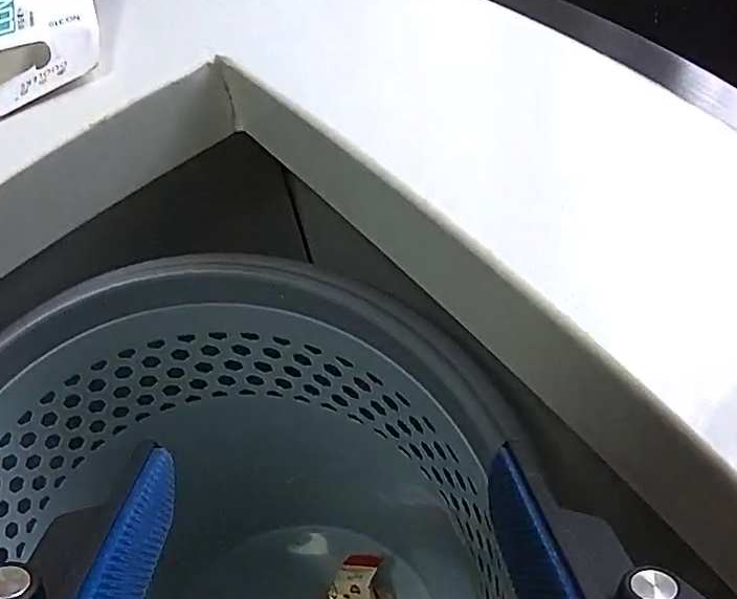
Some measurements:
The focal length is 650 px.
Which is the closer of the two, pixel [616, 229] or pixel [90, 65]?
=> Between pixel [90, 65] and pixel [616, 229], the nearer to the camera turns out to be pixel [616, 229].
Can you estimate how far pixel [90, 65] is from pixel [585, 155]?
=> The Euclidean distance from pixel [585, 155] to pixel [90, 65] measures 187 mm.
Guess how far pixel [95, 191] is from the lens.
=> The camera sees pixel [95, 191] at a depth of 230 mm.
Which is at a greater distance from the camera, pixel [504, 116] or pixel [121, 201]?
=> Measured from the camera, the farther of pixel [504, 116] and pixel [121, 201] is pixel [121, 201].
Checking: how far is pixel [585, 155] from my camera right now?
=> Seen from the camera, pixel [585, 155] lies at a depth of 169 mm.
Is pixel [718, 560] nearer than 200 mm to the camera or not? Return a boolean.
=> true
